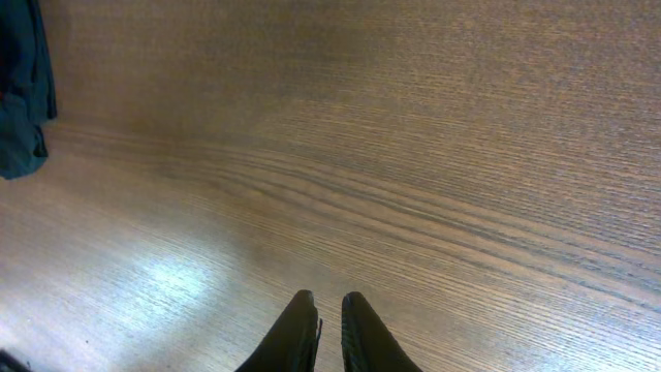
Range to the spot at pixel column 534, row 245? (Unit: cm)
~19.9 cm
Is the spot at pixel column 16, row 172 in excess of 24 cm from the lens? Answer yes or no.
yes
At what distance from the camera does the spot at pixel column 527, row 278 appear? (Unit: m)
~0.202 m
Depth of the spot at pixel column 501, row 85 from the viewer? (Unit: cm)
~20.1 cm
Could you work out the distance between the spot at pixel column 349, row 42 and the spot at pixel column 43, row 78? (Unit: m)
~0.372 m
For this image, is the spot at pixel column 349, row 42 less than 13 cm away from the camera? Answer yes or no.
no
